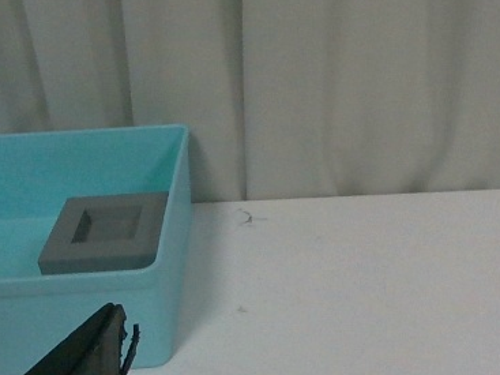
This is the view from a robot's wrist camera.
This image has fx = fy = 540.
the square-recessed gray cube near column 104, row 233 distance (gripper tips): 38 centimetres
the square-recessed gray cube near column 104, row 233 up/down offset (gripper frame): 19 centimetres down
